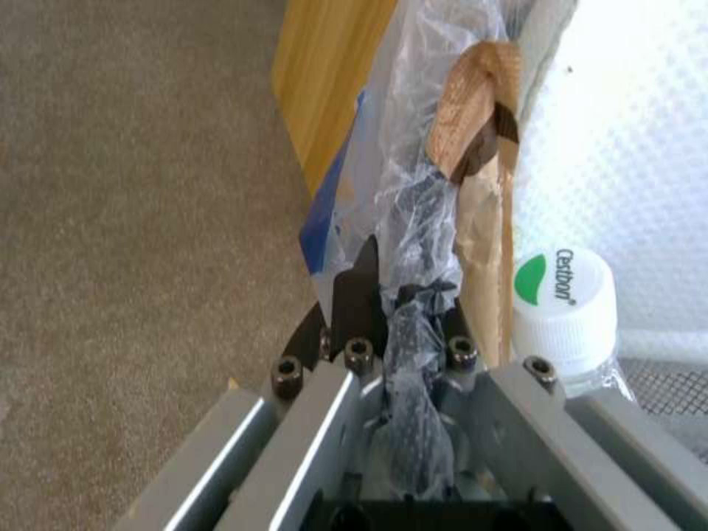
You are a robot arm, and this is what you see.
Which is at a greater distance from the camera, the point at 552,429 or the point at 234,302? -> The point at 234,302 sits farther back.
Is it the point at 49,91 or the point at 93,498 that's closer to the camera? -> Looks like the point at 93,498.
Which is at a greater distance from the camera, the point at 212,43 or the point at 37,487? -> The point at 212,43, it's more distant.
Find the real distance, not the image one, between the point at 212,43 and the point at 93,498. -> Looks like 59.1 cm.
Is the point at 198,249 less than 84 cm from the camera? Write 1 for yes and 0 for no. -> 1
